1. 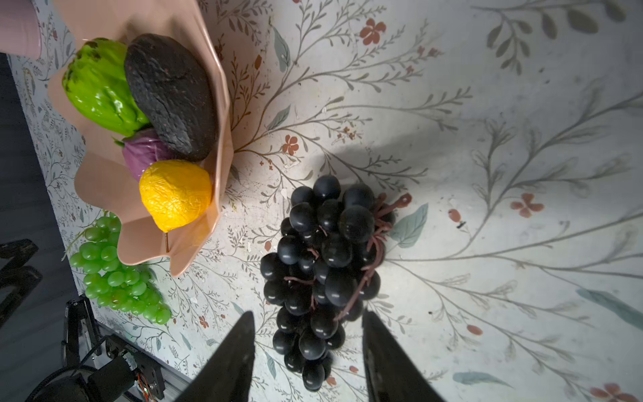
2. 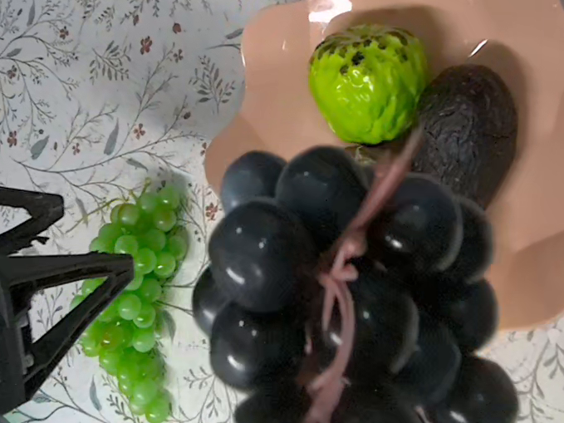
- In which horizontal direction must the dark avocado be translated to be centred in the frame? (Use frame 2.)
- left
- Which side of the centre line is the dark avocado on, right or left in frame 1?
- left
